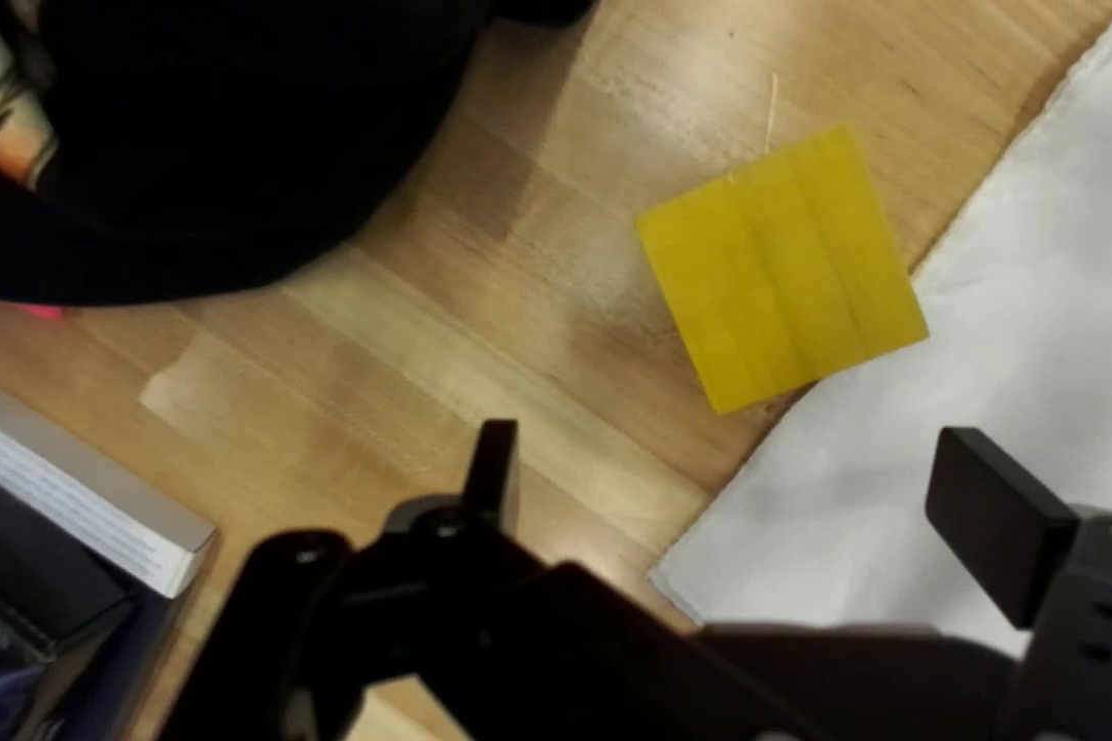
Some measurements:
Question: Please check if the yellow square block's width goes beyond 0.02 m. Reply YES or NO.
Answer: YES

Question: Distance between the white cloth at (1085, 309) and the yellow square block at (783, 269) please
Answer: They're about 0.097 m apart.

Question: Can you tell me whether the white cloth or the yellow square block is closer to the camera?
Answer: It looks like the yellow square block is nearer.

